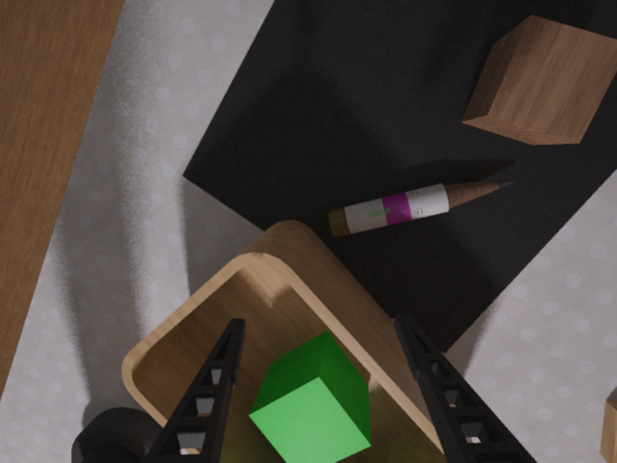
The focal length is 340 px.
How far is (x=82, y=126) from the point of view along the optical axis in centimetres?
110.0

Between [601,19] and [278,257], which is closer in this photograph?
[278,257]

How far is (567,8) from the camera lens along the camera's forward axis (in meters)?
0.181

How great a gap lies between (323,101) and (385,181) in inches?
2.47

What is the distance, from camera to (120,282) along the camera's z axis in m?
0.261

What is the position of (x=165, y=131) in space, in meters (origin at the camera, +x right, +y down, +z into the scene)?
(-0.097, -0.067, 0.229)

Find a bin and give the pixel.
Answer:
(280, 336)

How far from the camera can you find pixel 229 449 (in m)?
0.203

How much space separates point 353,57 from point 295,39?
3.7cm

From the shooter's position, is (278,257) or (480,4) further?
(480,4)

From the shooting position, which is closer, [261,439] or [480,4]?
[480,4]

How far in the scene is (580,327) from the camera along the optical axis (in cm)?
21.9

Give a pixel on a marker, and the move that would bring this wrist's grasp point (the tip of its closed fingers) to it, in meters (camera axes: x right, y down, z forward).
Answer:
[407, 205], offset (0.053, -0.053, 0.058)

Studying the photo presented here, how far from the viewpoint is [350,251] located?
228 mm

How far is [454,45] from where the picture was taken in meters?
0.192

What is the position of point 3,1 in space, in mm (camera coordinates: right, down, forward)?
(-940, -708, 1044)

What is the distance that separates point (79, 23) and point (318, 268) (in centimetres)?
127.1

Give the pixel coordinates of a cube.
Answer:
(314, 404)

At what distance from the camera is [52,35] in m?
1.046

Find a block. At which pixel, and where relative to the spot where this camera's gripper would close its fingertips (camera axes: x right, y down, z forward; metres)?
[543,83], offset (0.101, -0.105, 0.011)

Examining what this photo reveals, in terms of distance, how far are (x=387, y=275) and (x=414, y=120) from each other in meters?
0.100
